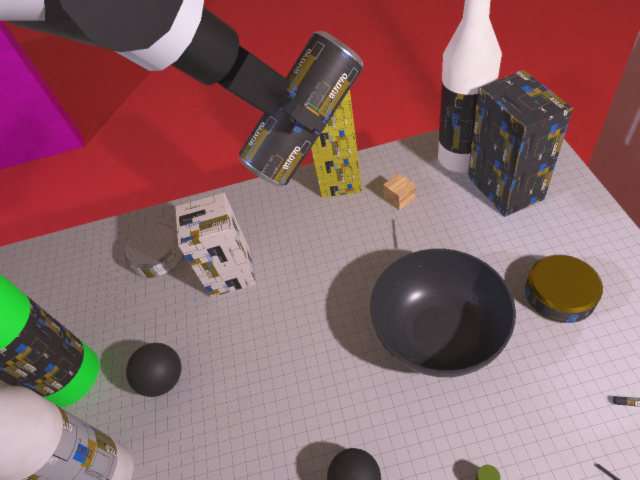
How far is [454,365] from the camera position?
1.920 feet

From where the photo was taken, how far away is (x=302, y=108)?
0.380m

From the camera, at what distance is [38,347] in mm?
562

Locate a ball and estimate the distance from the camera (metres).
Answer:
(153,369), 0.589 metres

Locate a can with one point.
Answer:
(315, 91)

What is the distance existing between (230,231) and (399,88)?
1.510m

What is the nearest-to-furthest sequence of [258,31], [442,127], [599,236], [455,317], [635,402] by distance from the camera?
[635,402], [455,317], [599,236], [442,127], [258,31]

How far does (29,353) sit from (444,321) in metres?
0.495

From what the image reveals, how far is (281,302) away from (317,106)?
34.1cm

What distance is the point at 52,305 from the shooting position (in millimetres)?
749

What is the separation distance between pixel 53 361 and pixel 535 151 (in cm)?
65.2

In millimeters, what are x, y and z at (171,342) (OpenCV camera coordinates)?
(-205, 142, 678)

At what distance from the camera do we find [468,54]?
0.633m

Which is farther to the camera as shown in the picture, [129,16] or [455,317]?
[455,317]

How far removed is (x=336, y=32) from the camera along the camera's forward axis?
2.260 m

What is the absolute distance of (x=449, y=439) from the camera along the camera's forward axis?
548 millimetres

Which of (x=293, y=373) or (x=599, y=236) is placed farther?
(x=599, y=236)

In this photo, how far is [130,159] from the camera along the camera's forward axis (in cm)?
192.4

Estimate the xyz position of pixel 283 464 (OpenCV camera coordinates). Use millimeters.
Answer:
(-42, 256, 559)
